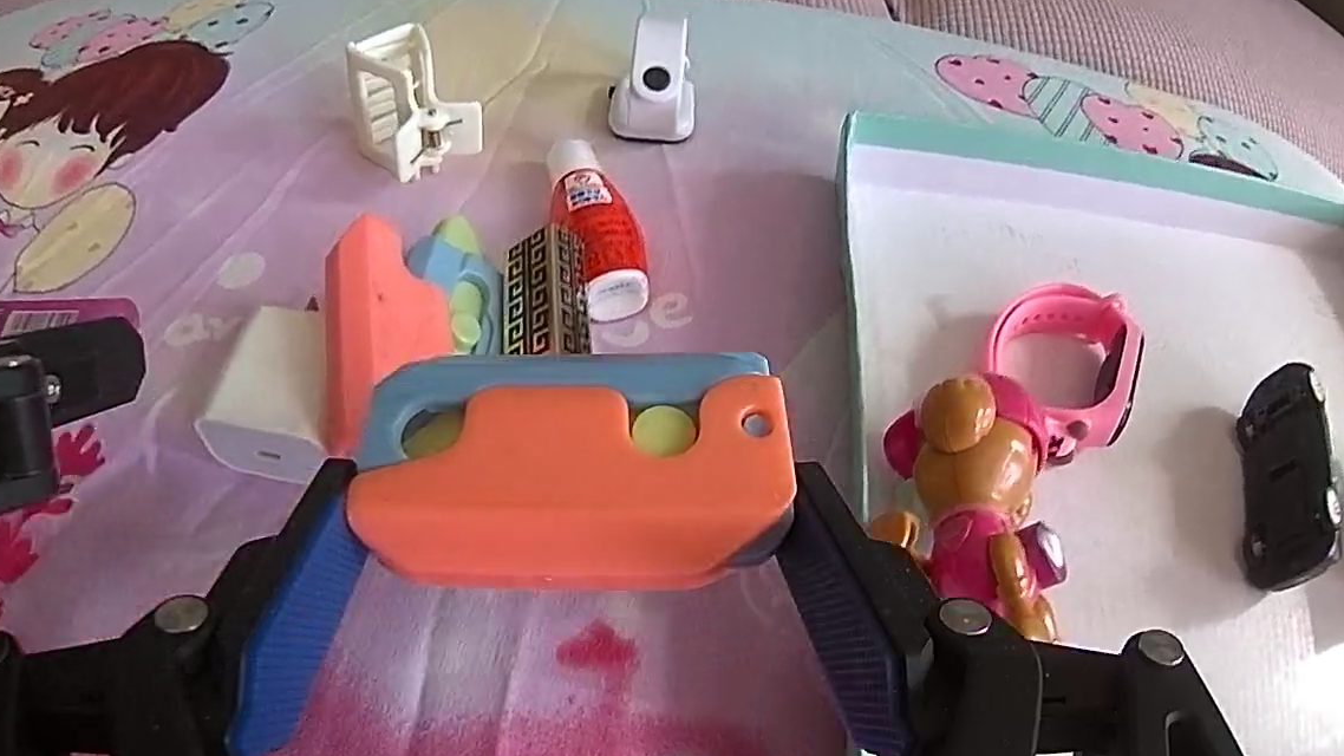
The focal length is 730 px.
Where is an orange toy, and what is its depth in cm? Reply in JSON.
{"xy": [541, 497], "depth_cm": 10.3}
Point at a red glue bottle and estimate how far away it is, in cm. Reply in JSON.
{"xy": [587, 204], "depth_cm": 23.3}
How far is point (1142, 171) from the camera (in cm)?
21.6
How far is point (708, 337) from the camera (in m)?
0.213
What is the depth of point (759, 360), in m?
0.120
